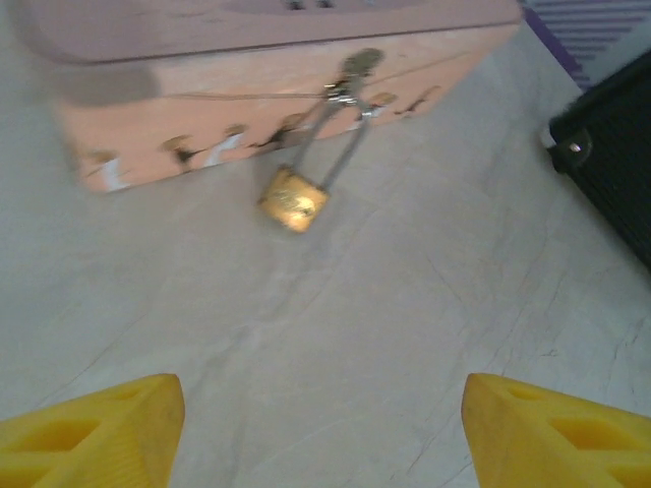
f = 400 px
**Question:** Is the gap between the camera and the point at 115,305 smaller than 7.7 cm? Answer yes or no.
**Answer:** No.

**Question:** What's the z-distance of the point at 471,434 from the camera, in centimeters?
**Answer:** 8.9 cm.

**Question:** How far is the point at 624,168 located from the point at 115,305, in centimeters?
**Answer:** 34.1 cm.

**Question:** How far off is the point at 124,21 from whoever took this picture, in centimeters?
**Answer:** 12.5 cm.

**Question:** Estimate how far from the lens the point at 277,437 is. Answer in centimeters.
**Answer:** 18.3 cm.

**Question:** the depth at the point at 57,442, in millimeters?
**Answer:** 71 mm.

